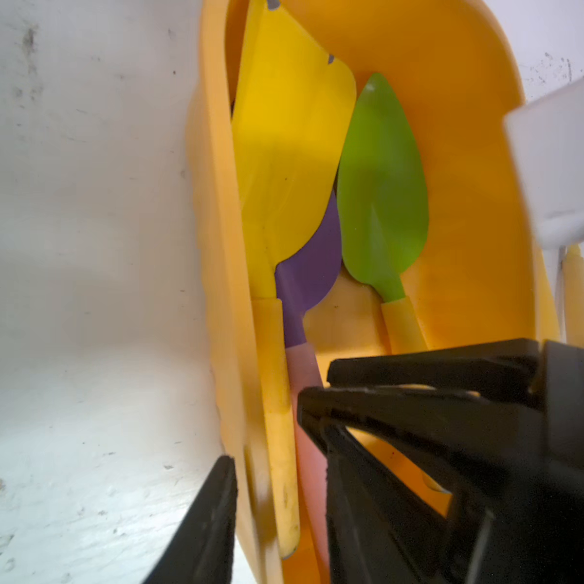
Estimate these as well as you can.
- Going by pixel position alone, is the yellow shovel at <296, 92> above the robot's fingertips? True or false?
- True
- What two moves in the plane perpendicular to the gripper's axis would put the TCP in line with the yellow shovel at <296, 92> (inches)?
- Right 0.1 inches, then up 3.8 inches
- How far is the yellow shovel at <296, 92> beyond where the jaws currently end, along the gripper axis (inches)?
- 4.2 inches
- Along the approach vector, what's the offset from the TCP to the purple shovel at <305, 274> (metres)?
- 0.088 metres
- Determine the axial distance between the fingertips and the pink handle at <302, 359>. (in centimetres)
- 6.1 centimetres
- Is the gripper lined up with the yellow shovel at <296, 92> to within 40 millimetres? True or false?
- False
